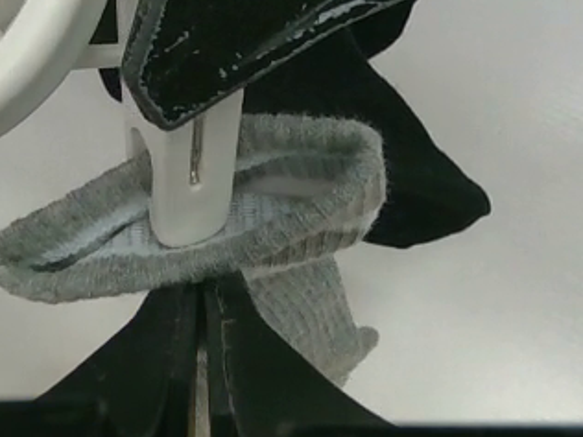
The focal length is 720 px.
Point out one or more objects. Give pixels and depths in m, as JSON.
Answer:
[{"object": "grey sock", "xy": [290, 207], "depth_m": 0.135}, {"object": "white clip peg", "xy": [192, 177], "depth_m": 0.119}]

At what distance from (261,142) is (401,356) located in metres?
0.32

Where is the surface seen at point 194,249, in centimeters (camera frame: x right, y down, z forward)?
(-1.8, 0.6, 13.0)

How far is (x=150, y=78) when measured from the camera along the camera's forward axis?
0.10 m

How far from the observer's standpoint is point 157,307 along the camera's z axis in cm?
11.4

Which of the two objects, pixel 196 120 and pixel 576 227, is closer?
pixel 196 120

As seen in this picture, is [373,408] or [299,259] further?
[373,408]

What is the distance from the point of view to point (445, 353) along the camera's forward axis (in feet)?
1.39

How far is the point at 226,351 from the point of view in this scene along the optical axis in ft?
0.32

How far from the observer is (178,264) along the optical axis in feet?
0.42

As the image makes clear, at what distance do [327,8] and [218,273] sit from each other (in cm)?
5.5

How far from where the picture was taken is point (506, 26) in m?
0.45

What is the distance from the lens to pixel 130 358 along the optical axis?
92mm

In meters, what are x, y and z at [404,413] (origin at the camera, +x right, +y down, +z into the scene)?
(0.063, 0.110, 0.422)

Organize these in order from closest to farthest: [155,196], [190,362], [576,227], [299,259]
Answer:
[190,362] < [155,196] < [299,259] < [576,227]

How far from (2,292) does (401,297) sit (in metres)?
0.27

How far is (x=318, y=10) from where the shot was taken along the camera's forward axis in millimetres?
97

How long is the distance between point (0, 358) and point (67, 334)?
0.173ft
